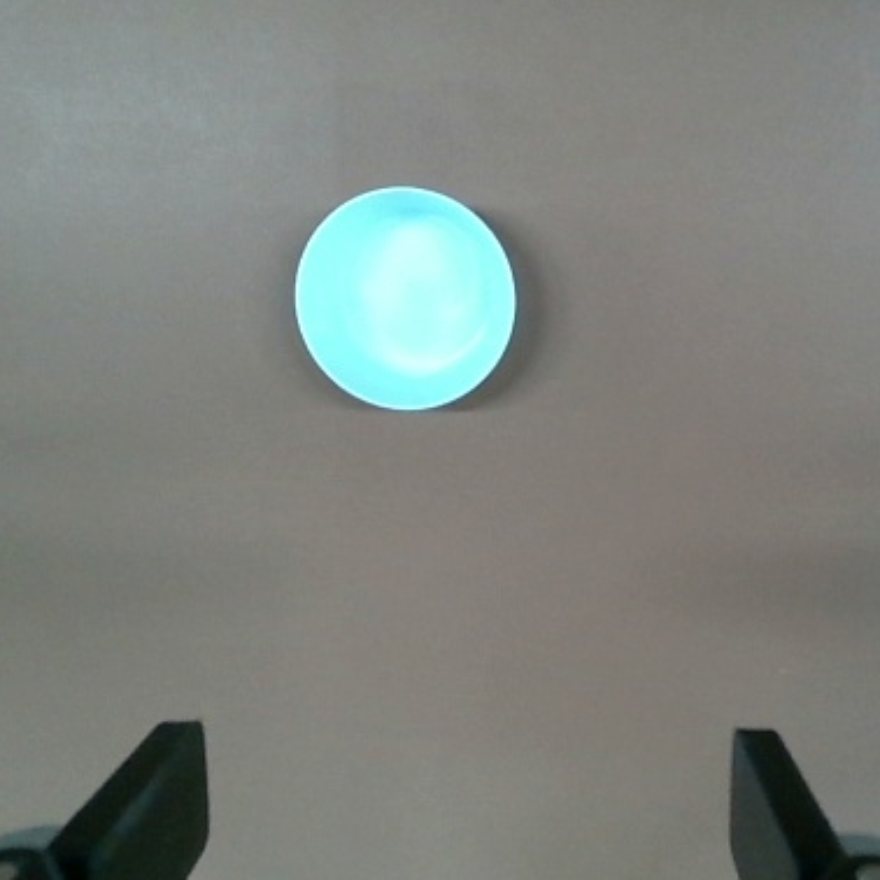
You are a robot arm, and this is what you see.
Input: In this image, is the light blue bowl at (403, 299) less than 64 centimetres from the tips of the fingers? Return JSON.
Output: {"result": true}
